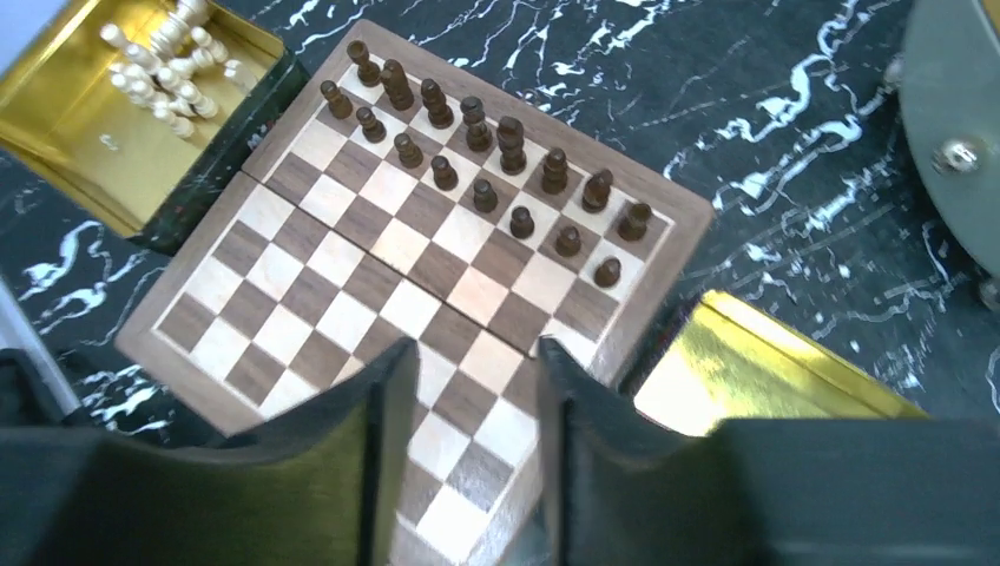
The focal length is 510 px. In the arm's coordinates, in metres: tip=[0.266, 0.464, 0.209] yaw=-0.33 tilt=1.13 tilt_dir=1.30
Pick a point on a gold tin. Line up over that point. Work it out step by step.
Gold tin: at (741, 368)
Spot straight below the gripper: (516, 386)
Offset right in the image ≈ 0.139 m
Offset up in the image ≈ 0.011 m
Image right, in the arm's axes = (cos(yaw), sin(yaw)) = (cos(-0.33), sin(-0.33)) = (0.946, -0.324)
Image up, in the arm's axes = (-sin(yaw), cos(yaw)) = (0.324, 0.946)
Move = offset right * image right + offset up * image up = 0.139 * (0.946, -0.324) + 0.011 * (0.324, 0.946) = (0.135, -0.035) m
New position = tip + move = (0.266, 0.464) + (0.135, -0.035) = (0.401, 0.429) m
Length of the move = sqrt(0.135^2 + (-0.035)^2) = 0.139 m
Lined up before the move (within 0.02 m)? 0.139 >= 0.02, so no
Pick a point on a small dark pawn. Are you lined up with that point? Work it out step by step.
Small dark pawn: at (446, 177)
Spot straight below the gripper: (516, 386)
Offset right in the image ≈ -0.042 m
Offset up in the image ≈ 0.131 m
Image right, in the arm's axes = (cos(yaw), sin(yaw)) = (cos(-0.33), sin(-0.33)) = (0.946, -0.324)
Image up, in the arm's axes = (-sin(yaw), cos(yaw)) = (0.324, 0.946)
Move = offset right * image right + offset up * image up = -0.042 * (0.946, -0.324) + 0.131 * (0.324, 0.946) = (0.003, 0.138) m
New position = tip + move = (0.266, 0.464) + (0.003, 0.138) = (0.269, 0.602) m
Length of the move = sqrt(0.003^2 + 0.138^2) = 0.138 m
Lined up (within 0.02 m)? 0.138 >= 0.02, so no
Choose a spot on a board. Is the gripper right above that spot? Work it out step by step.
Board: at (342, 258)
Spot straight below the gripper: (516, 386)
Offset right in the image ≈ -0.112 m
Offset up in the image ≈ 0.083 m
Image right, in the arm's axes = (cos(yaw), sin(yaw)) = (cos(-0.33), sin(-0.33)) = (0.946, -0.324)
Image up, in the arm's axes = (-sin(yaw), cos(yaw)) = (0.324, 0.946)
Move = offset right * image right + offset up * image up = -0.112 * (0.946, -0.324) + 0.083 * (0.324, 0.946) = (-0.079, 0.115) m
New position = tip + move = (0.266, 0.464) + (-0.079, 0.115) = (0.187, 0.579) m
Length of the move = sqrt((-0.079)^2 + 0.115^2) = 0.140 m
Lined up (within 0.02 m)? 0.140 >= 0.02, so no
